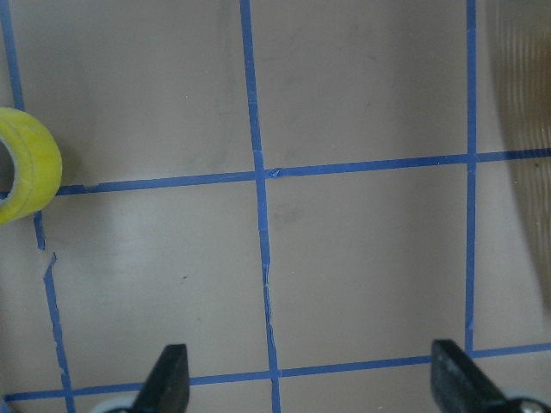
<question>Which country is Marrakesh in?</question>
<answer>Morocco</answer>
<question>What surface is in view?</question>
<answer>a flat grey-beige surface</answer>
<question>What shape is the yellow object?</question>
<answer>ring</answer>
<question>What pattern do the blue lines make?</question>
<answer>a grid</answer>
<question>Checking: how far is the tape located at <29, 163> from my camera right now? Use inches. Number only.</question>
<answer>14.5</answer>
